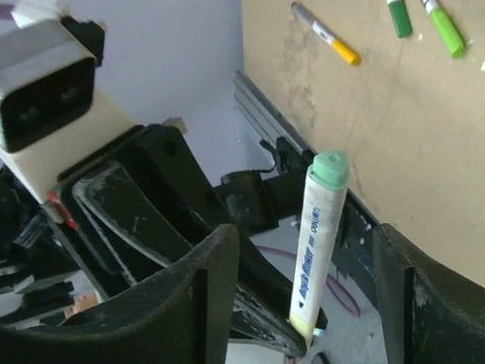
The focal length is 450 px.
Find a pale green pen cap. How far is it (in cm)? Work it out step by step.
Position in the image: (328, 171)
Edges: (328, 151), (328, 188)
Size in pixels = 188 − 151 = 37 px
True size ≈ 1.1 cm
Depth = focal length × true size ÷ size in pixels = 450 × 1.1 ÷ 37 = 13.4 cm
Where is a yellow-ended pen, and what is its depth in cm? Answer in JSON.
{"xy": [351, 58], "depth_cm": 46.2}
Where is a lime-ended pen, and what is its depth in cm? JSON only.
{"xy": [451, 38], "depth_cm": 33.4}
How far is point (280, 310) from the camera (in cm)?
20.4
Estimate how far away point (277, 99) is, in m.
0.693
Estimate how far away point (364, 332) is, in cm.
63.2
